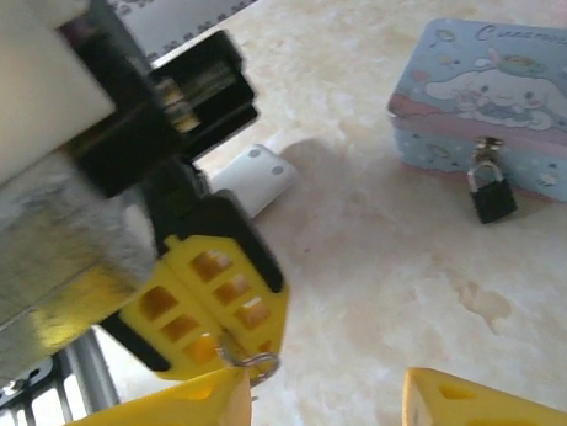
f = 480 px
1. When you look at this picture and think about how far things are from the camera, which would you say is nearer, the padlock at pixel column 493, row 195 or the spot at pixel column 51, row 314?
the spot at pixel column 51, row 314
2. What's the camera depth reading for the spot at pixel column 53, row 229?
9.1 cm
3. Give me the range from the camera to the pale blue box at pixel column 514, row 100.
36.3 cm
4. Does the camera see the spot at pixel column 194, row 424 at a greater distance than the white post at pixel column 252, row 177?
no
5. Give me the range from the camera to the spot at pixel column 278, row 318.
15.6 cm
